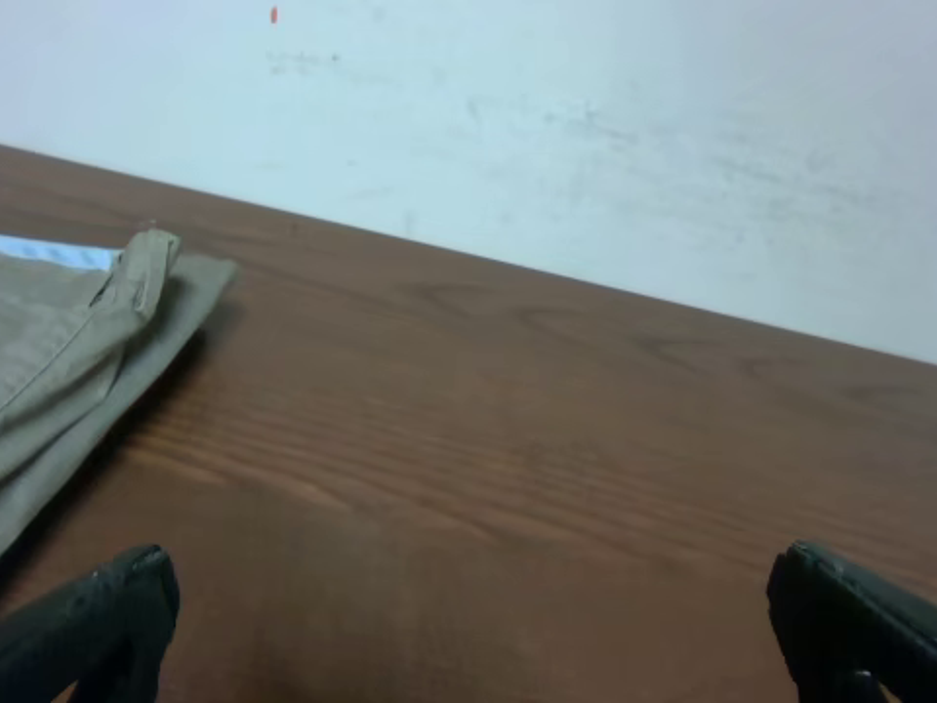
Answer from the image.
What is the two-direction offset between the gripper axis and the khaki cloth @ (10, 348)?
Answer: Left 0.201 m / down 0.045 m.
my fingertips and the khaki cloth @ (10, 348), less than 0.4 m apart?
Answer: Yes.
